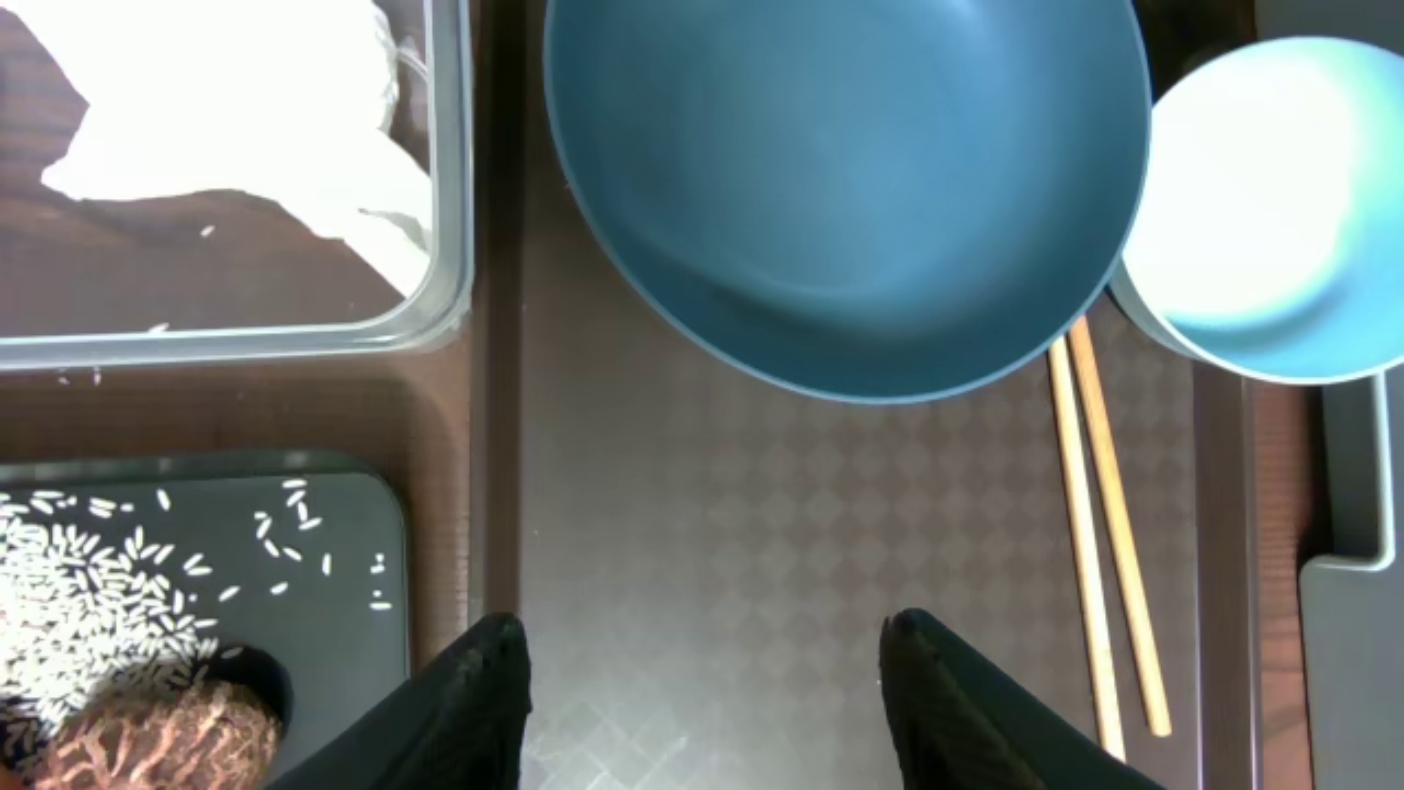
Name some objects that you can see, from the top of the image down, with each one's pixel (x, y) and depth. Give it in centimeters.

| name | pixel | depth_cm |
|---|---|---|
| white tissue | [292, 104] | 21.3 |
| blue bowl | [845, 200] | 26.9 |
| light blue cup | [1266, 242] | 28.7 |
| clear plastic container | [231, 275] | 22.9 |
| brown checkered tray | [703, 560] | 25.3 |

